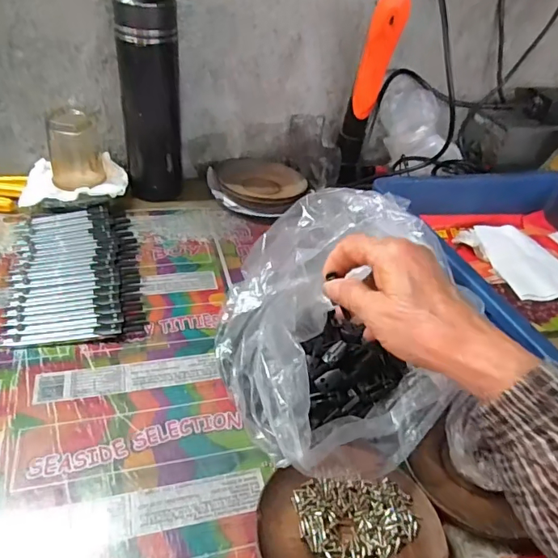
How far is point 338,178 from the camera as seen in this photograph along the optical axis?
66.0cm

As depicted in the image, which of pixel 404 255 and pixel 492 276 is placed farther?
pixel 492 276

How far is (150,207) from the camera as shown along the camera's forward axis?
1.961 feet

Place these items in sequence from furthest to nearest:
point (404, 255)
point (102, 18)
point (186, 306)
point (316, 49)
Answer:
1. point (316, 49)
2. point (102, 18)
3. point (186, 306)
4. point (404, 255)

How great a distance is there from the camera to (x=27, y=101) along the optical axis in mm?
554

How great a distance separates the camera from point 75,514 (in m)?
0.306

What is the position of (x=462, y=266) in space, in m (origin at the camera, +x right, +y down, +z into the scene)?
(0.161, -0.011, 0.424)

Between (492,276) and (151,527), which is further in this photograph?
(492,276)

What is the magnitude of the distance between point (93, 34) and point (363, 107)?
0.328 m

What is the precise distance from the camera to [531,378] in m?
0.248

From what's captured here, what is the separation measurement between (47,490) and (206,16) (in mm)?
503

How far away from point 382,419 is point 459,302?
0.420 feet

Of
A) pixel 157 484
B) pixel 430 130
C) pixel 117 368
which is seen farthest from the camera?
pixel 430 130

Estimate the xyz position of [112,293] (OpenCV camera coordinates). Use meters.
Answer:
(-0.156, 0.013, 0.455)

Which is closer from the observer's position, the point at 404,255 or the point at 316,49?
the point at 404,255

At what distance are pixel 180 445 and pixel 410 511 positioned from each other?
0.539 ft

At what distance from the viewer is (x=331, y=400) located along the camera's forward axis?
37.2 cm

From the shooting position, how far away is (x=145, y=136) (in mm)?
567

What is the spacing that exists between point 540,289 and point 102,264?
1.493 feet

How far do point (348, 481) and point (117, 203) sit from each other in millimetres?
419

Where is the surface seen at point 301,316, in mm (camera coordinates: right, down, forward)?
(18, 31, 402)

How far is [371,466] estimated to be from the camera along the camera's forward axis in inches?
13.40

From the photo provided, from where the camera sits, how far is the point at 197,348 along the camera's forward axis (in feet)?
1.405
